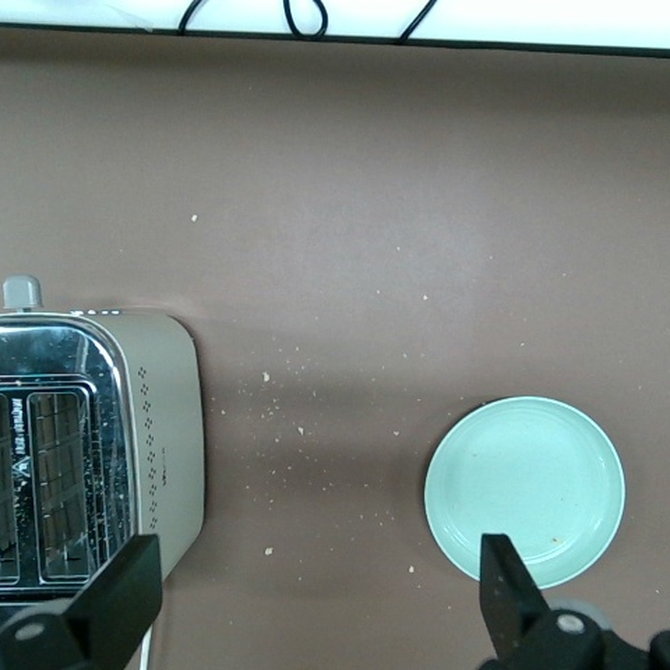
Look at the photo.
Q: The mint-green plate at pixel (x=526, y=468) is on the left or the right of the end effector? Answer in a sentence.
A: The mint-green plate lies to the gripper's right.
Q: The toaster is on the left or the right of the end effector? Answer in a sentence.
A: The toaster lies to the gripper's left.
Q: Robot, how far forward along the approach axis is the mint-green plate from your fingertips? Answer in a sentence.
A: The forward offset of the mint-green plate from the gripper's fingertips along the tool axis is 0.380 meters.
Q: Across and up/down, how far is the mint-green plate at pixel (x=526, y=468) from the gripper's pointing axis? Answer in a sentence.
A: To line the gripper up with the mint-green plate at pixel (x=526, y=468) in its own frame, it should move 0.184 meters to the right and 0.101 meters down.
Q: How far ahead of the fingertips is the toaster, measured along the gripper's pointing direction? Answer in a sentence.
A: The toaster lies ahead of the gripper tips, along the gripper axis, by 0.244 meters.
